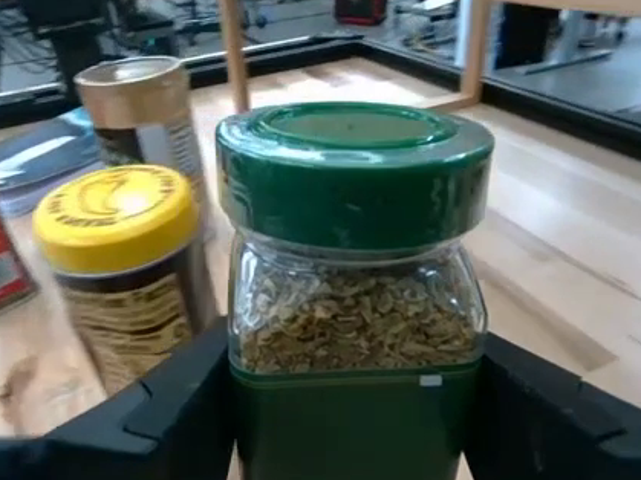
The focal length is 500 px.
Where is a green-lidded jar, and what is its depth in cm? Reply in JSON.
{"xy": [354, 178], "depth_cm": 6.2}
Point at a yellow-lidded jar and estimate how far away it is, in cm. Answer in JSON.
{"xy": [115, 228], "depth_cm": 13.8}
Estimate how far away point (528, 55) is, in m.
3.009
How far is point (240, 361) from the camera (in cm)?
7.7
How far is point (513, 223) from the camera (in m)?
0.318
